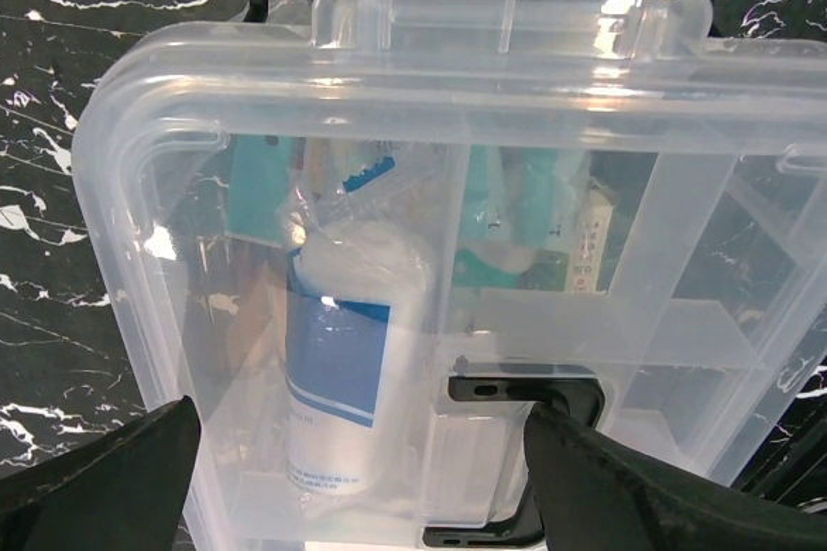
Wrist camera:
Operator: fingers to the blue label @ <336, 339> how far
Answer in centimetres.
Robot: 2.8
